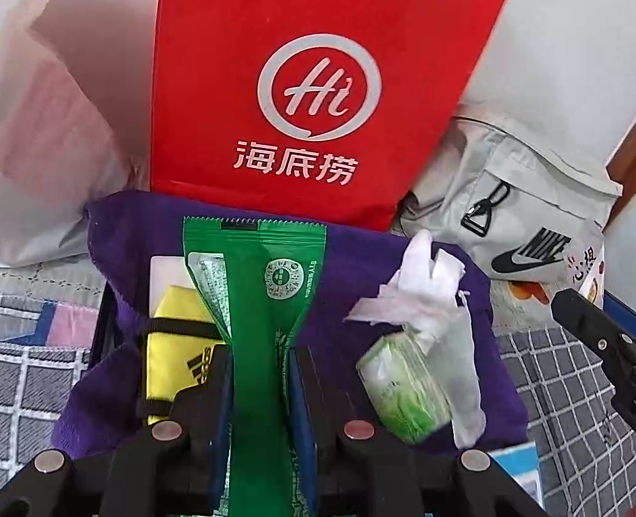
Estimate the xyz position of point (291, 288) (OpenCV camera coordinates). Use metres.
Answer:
(-0.009, 0.010, 0.135)

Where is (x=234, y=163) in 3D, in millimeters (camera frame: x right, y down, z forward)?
(-63, -73, 285)

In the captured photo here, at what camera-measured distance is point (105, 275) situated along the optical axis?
223 millimetres

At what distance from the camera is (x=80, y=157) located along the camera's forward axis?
0.22 m

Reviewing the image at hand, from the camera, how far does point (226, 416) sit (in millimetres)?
89

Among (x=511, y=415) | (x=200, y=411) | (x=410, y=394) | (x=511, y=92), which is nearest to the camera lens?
(x=200, y=411)

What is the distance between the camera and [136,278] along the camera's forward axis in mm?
249

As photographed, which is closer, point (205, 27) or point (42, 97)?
point (42, 97)

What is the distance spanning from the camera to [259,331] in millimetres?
120

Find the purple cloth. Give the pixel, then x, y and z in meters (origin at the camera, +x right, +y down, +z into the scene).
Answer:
[346, 256], at (0.027, -0.002, 0.354)

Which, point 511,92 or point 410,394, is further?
point 511,92

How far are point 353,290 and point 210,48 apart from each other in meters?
0.23

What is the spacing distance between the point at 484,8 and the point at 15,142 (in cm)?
31.0

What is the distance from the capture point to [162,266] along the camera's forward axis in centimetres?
26.0

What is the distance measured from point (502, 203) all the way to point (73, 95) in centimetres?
39.1

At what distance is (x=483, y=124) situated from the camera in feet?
1.06

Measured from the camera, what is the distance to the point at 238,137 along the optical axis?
26.7 cm

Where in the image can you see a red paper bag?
(303, 75)

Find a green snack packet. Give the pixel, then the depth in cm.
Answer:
(256, 326), 12.1 cm

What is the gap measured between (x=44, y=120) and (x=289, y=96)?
161 millimetres
